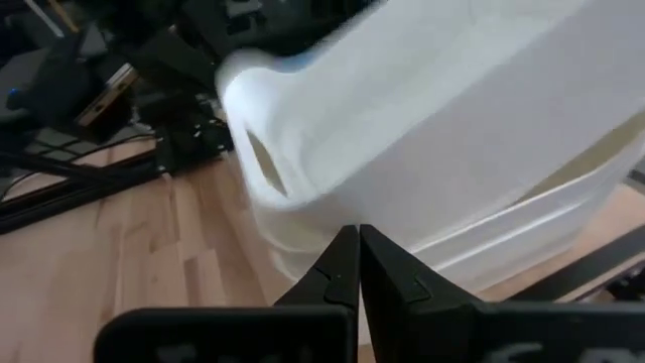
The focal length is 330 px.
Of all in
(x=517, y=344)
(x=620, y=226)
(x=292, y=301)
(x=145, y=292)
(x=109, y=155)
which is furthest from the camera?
(x=109, y=155)

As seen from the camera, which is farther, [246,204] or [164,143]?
[164,143]

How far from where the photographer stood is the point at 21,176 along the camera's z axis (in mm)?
664

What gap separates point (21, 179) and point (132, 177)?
0.916 feet

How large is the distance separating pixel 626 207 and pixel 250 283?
36.5 centimetres

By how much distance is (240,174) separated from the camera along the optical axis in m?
0.57

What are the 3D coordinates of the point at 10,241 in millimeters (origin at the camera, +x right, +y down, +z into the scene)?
(-524, 100, 533)

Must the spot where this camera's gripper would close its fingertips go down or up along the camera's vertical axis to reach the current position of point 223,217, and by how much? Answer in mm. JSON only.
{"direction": "down", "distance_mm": 37}

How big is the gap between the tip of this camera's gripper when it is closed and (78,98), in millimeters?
192

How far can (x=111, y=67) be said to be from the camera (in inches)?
7.26

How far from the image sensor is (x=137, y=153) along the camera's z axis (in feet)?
2.19

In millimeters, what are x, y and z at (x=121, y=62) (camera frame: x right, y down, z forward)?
(-121, -69, 188)

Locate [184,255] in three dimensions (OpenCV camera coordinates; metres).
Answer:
(-0.200, 0.103, 0.450)

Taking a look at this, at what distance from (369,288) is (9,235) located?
71.7 cm

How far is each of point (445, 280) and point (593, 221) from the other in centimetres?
21.5

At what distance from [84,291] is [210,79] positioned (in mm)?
386

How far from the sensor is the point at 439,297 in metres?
0.06

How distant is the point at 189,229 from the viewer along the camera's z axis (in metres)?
0.49

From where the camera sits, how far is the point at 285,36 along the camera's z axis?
1.389ft

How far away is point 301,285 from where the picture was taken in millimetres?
65

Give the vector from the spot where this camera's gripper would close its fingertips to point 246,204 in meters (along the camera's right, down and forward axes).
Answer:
(-0.140, 0.018, 0.401)

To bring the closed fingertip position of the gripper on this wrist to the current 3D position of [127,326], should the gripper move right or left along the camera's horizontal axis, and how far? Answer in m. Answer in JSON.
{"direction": "left", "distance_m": 0.032}

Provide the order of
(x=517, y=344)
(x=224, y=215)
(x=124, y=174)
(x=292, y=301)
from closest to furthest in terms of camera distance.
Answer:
(x=517, y=344), (x=292, y=301), (x=224, y=215), (x=124, y=174)

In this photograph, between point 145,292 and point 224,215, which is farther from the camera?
point 224,215

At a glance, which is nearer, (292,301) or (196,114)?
(292,301)

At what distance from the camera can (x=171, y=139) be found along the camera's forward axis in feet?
1.90

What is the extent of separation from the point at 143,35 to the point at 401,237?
0.21 meters
